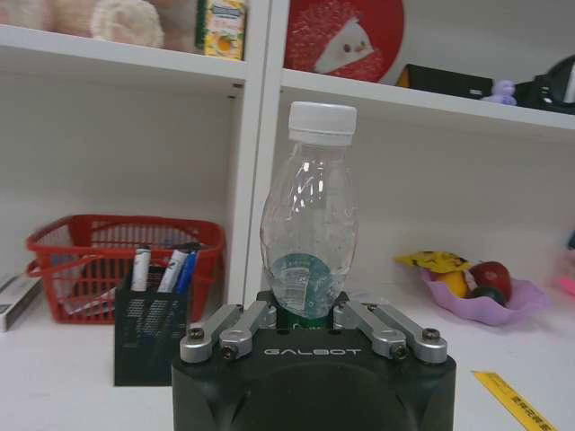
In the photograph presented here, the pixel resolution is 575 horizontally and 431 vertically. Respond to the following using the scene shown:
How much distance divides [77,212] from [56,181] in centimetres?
5.8

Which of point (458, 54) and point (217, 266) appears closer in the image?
point (217, 266)

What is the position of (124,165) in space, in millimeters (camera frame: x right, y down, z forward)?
(-264, -87, 584)

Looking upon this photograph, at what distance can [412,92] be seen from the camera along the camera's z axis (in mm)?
407

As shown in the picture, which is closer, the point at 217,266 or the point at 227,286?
the point at 227,286

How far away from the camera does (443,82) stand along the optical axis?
1.856 ft

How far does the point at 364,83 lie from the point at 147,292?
1.055 feet

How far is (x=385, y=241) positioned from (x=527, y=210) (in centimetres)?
34.0

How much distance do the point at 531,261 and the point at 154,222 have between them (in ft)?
2.71

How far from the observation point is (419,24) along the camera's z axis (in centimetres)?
62.5

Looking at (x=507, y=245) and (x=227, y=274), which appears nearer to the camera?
(x=227, y=274)

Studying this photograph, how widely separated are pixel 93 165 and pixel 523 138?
2.593 feet

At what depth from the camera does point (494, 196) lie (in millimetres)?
741

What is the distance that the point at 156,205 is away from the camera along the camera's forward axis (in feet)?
2.00

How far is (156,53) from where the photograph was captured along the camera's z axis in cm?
34.5

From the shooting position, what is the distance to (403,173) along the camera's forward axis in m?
0.69

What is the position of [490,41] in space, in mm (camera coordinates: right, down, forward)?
(392, -334, 659)

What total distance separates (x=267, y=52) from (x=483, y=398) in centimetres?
46.4

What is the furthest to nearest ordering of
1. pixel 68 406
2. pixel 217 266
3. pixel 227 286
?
pixel 217 266
pixel 227 286
pixel 68 406

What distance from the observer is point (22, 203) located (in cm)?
56.6

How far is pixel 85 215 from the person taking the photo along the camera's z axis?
22.46 inches

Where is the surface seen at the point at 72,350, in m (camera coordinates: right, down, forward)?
(-0.250, 0.158, 0.414)

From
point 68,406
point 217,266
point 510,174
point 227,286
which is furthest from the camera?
point 510,174
